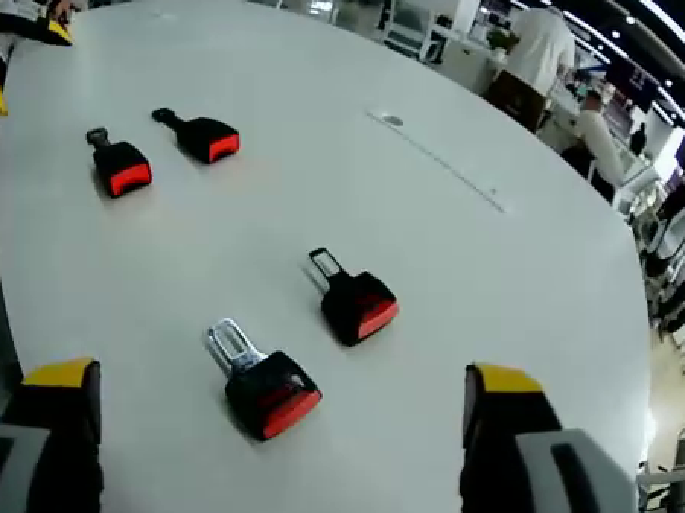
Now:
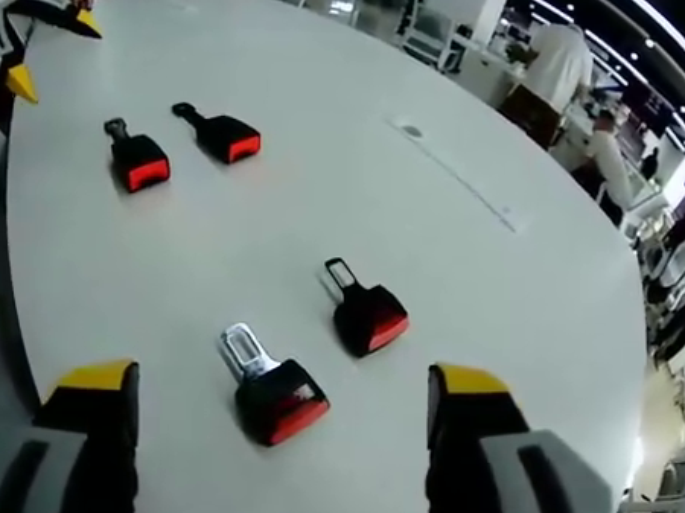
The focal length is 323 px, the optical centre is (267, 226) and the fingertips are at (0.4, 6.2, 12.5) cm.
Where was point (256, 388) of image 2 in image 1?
[246, 382]
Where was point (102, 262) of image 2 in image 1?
[88, 268]
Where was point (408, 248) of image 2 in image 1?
[394, 235]
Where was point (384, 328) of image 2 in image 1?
[373, 314]
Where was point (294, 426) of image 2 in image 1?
[287, 419]
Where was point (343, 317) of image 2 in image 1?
[330, 306]
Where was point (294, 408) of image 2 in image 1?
[285, 400]
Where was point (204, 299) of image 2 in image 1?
[189, 297]
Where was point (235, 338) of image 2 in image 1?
[222, 334]
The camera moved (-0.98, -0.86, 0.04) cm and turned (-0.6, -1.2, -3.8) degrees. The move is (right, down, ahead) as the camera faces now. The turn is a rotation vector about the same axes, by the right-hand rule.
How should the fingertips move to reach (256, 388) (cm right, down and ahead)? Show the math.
Match in image 1: (246, 382)
Lens distortion: too large to triangulate
Depth by eye ~ 18.4 cm
Right of the camera ~ -0.7 cm
Down from the camera ~ 10.1 cm
Offset = (right, down, depth) - fingertips = (-0.7, 10.1, 18.4) - (0.4, 6.2, 12.5) = (-1.1, 3.9, 5.9) cm
Between the fingers? no
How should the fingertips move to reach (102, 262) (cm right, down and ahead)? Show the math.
Match in image 1: (88, 268)
Lens distortion: too large to triangulate
Depth by eye ~ 24.9 cm
Right of the camera ~ -14.1 cm
Down from the camera ~ 3.1 cm
Offset = (right, down, depth) - fingertips = (-14.1, 3.1, 24.9) - (0.4, 6.2, 12.5) = (-14.5, -3.1, 12.4) cm
Between the fingers? no
